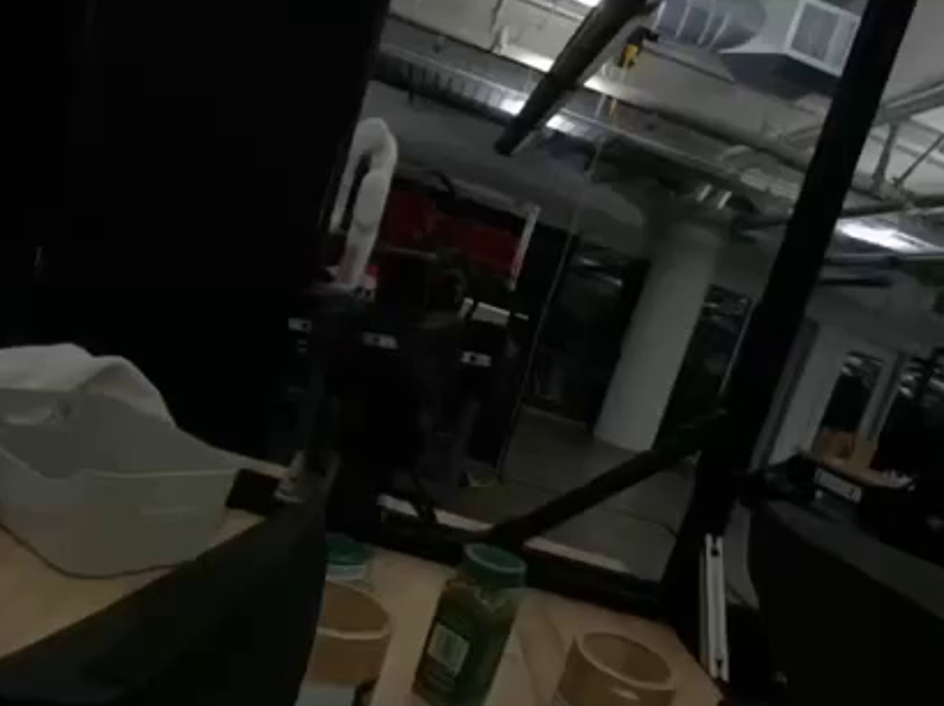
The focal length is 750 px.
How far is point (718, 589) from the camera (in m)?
0.772
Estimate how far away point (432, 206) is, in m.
4.914
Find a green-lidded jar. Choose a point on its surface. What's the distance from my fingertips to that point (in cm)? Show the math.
Where the fingertips would meet: at (548, 541), depth ≈ 11.0 cm
Green-lidded jar: at (469, 631), depth ≈ 49.6 cm
Ahead = object depth - fingertip depth = 49.6 - 11.0 = 38.6 cm
Right of the fingertips ≈ -1.6 cm
Down from the fingertips ≈ 12.7 cm
Distance = sqrt(ahead^2 + right^2 + down^2) = sqrt(38.6^2 + (-1.6)^2 + 12.7^2) = 40.7 cm
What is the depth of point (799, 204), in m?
0.775
